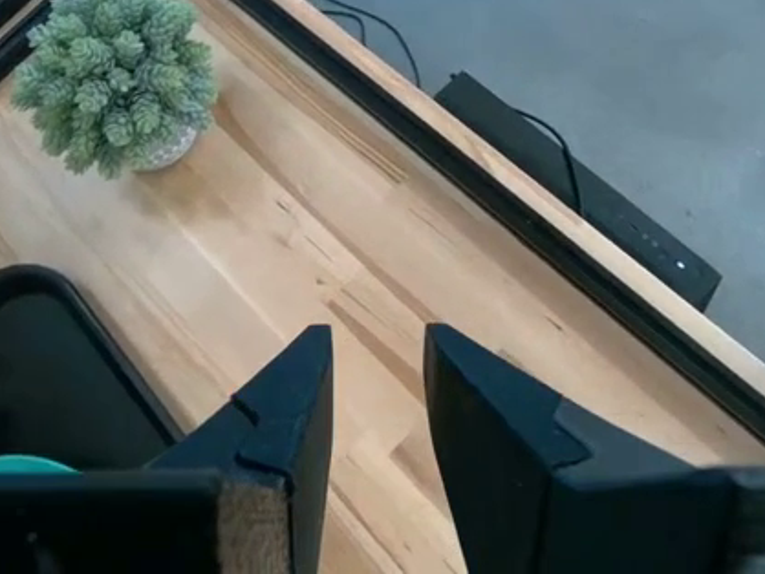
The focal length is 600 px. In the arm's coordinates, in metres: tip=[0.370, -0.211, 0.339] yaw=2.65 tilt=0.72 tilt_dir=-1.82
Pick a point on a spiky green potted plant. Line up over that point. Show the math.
Spiky green potted plant: pixel (116, 77)
Where the gripper would land: (441, 427)
Gap right in the image ~ -0.210 m
Gap up in the image ~ 0.230 m
Image right, in the arm's axes = (cos(yaw), sin(yaw)) = (cos(2.65), sin(2.65)) = (-0.882, 0.472)
Image up, in the arm's axes = (-sin(yaw), cos(yaw)) = (-0.472, -0.882)
Move = gap right * image right + gap up * image up = -0.210 * (-0.882, 0.472) + 0.230 * (-0.472, -0.882) = (0.077, -0.302) m
Goal = tip + move = (0.370, -0.211) + (0.077, -0.302) = (0.447, -0.513) m
Distance to move = sqrt(0.077**2 + (-0.302)**2) = 0.312 m
Lined up to begin with (within 0.02 m)? 0.312 >= 0.02, so no
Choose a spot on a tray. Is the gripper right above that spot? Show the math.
Tray: pixel (74, 410)
Where the gripper would land: (441, 427)
Gap right in the image ~ -0.290 m
Gap up in the image ~ 0.012 m
Image right, in the arm's axes = (cos(yaw), sin(yaw)) = (cos(2.65), sin(2.65)) = (-0.882, 0.472)
Image up, in the arm's axes = (-sin(yaw), cos(yaw)) = (-0.472, -0.882)
Move = gap right * image right + gap up * image up = -0.290 * (-0.882, 0.472) + 0.012 * (-0.472, -0.882) = (0.250, -0.147) m
Goal = tip + move = (0.370, -0.211) + (0.250, -0.147) = (0.620, -0.358) m
Distance to move = sqrt(0.250**2 + (-0.147)**2) = 0.290 m
Lined up (within 0.02 m)? 0.290 >= 0.02, so no
